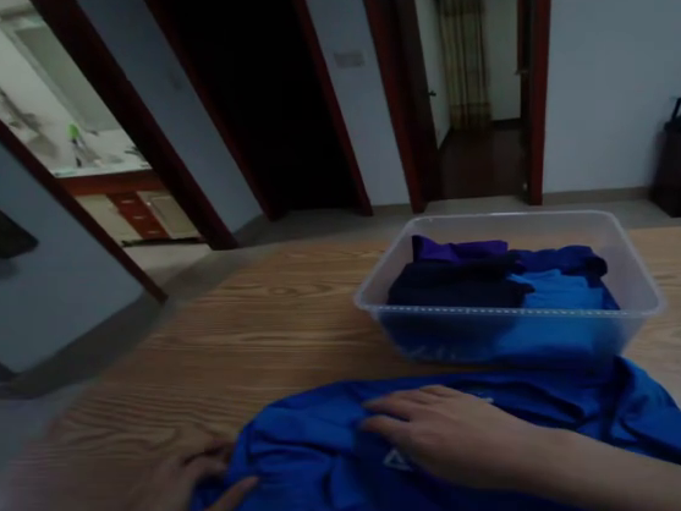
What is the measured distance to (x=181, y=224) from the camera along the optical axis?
3383mm

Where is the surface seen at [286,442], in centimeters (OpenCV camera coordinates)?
(-5.3, 24.1, 36.5)

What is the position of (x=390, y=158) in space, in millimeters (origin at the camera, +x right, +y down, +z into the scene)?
(348, -874, 2641)

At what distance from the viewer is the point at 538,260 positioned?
48.7cm

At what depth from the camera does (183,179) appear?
2861 millimetres

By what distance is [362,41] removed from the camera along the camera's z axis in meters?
2.258

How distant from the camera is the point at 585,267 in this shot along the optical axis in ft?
1.490

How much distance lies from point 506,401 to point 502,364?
0.054 meters

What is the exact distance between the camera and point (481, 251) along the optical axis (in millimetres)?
530

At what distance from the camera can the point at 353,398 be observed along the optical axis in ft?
1.327

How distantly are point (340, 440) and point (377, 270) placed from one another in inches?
9.70

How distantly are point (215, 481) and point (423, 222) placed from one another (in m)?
0.488

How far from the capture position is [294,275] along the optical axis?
2.609 feet

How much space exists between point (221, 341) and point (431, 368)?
0.346 metres

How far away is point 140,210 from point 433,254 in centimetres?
343.3

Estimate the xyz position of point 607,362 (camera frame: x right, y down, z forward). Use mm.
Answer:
(273, 147, 329)

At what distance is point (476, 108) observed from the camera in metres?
6.160

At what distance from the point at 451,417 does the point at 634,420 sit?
18.5cm
